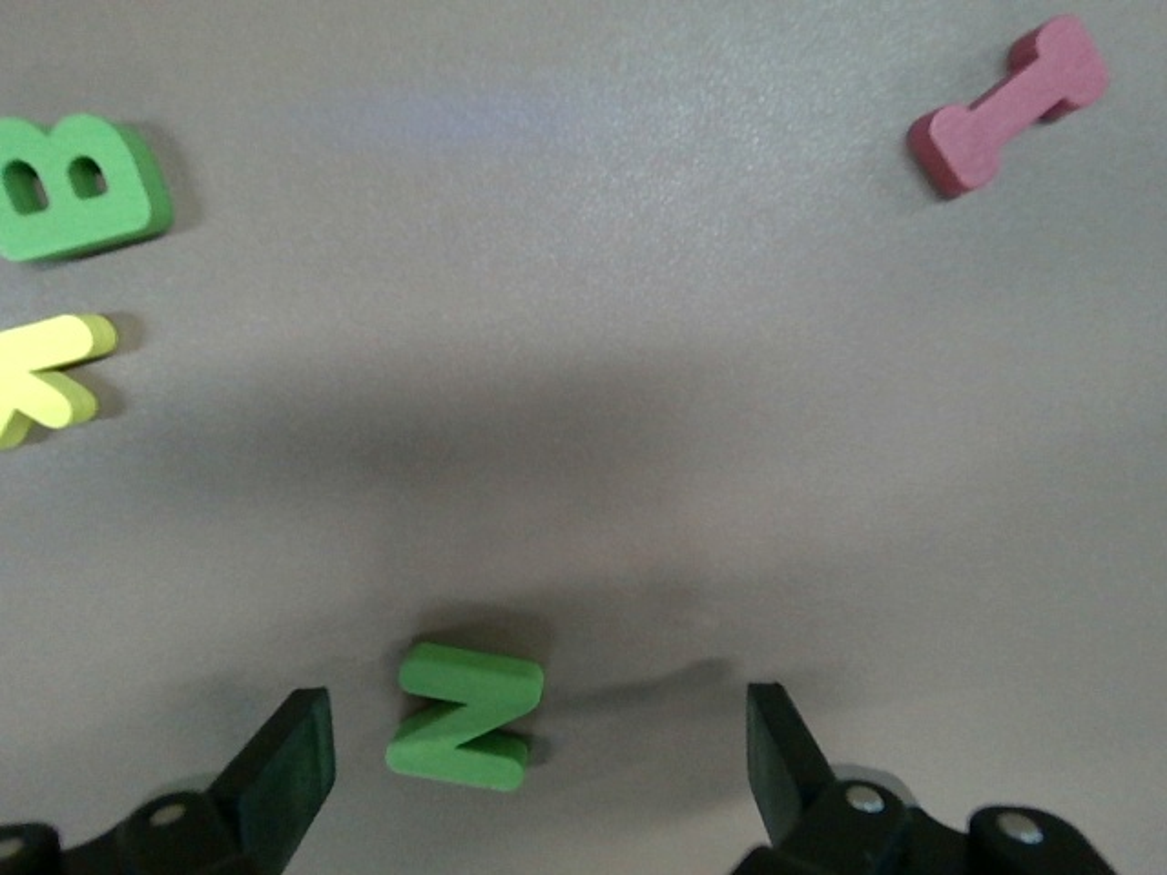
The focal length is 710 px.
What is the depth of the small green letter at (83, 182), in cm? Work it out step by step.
True size ~ 2.5 cm
Edges: (80, 115), (87, 251)
Apparent size = sqrt((87 - 80)**2 + (251 - 115)**2) = 136 px
Distance from the camera = focal length * true size / apparent size = 710 * 2.5 / 136 = 13.1 cm
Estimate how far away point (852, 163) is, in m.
0.139
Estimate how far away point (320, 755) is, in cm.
14.2
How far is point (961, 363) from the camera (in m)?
0.147
